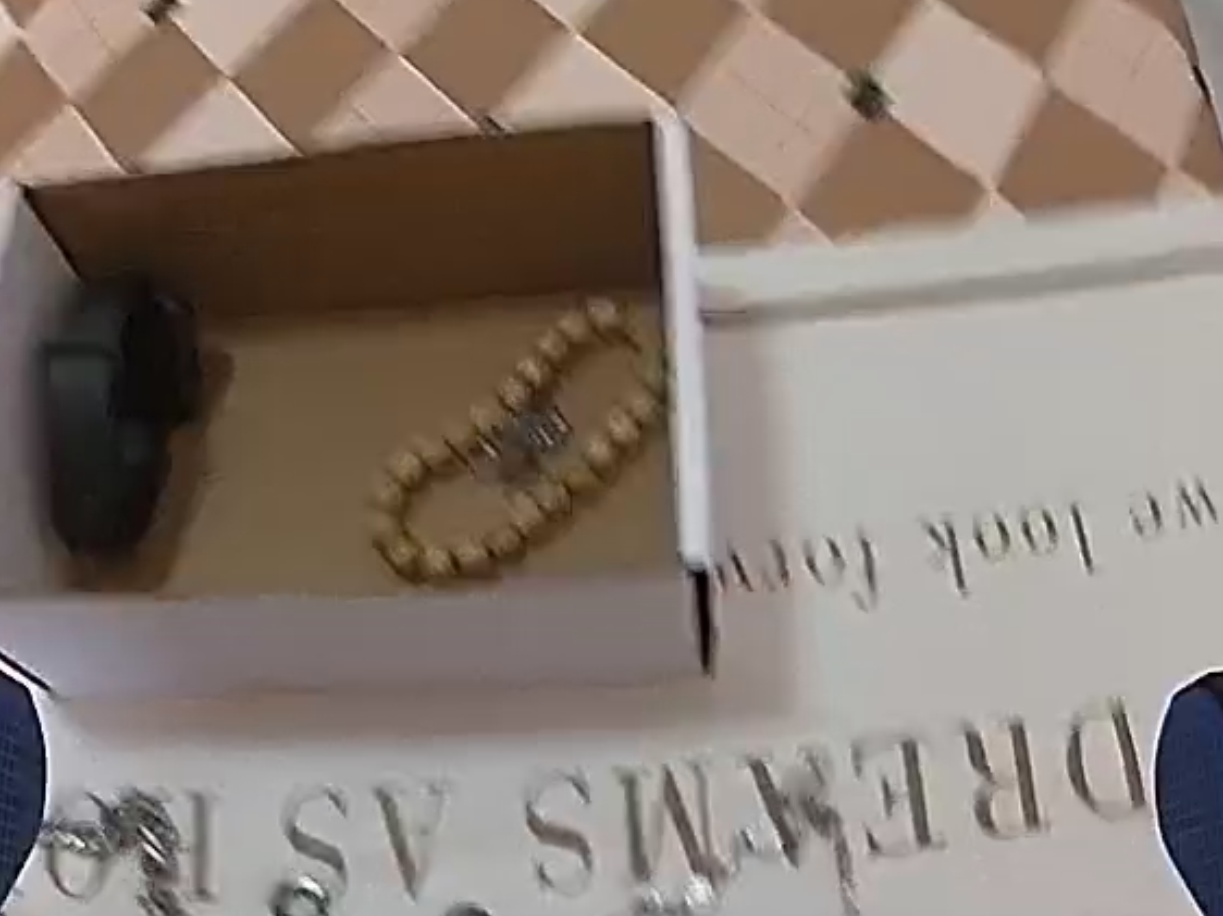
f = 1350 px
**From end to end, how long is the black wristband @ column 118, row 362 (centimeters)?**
7 cm.

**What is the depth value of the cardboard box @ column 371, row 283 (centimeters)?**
38 cm.

